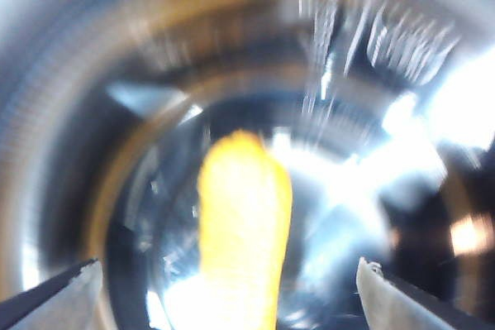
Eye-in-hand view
How far is it, along the gripper's heading, from the fingertips to the corn located at (x=243, y=257)? [millimetres]
33
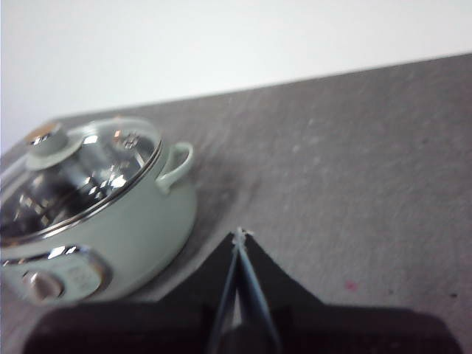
How far is it, along the gripper's heading, from the fingertips to the pot located at (x=126, y=228)? [millimetres]
189
